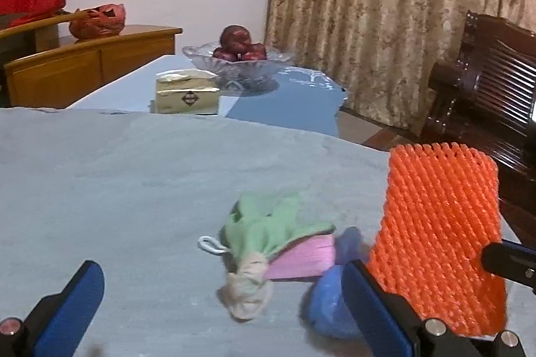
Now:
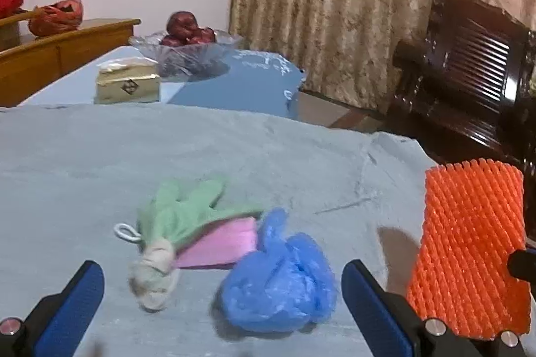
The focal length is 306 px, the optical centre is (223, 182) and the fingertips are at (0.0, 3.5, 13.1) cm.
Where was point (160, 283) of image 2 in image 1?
[255, 294]
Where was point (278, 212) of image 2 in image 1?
[352, 231]
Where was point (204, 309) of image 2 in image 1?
[291, 319]
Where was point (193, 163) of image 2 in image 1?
[262, 179]
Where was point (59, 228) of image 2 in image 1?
[135, 238]
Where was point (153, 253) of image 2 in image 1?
[251, 266]
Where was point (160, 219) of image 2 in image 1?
[252, 234]
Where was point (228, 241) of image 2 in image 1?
[310, 256]
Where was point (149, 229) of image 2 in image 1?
[242, 243]
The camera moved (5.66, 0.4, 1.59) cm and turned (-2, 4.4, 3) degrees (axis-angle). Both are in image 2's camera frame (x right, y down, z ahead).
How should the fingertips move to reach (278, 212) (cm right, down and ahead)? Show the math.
Same point in image 1: (352, 231)
Lens distortion: too large to triangulate
Depth by eye ≈ 25.4 cm
Right of the camera = (x − centre x) × depth ÷ focal length = (278 − 223) × 25.4 ÷ 306 = 4.6 cm
Down from the camera = (y − centre y) × depth ÷ focal length = (212 − 182) × 25.4 ÷ 306 = 2.5 cm
Offset = (right, down, depth) − fingertips = (4.6, 2.5, 25.4) − (0.0, 3.5, 13.1) = (4.6, -1.0, 12.3) cm
Between the fingers? no
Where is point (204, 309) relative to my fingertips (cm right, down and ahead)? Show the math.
Same point in image 1: (291, 319)
Lens distortion: too large to triangulate
Depth by eye ≈ 21.3 cm
Right of the camera ≈ -1.4 cm
Down from the camera ≈ 9.4 cm
Offset = (right, down, depth) − fingertips = (-1.4, 9.4, 21.3) − (0.0, 3.5, 13.1) = (-1.4, 5.9, 8.2) cm
Between the fingers? no
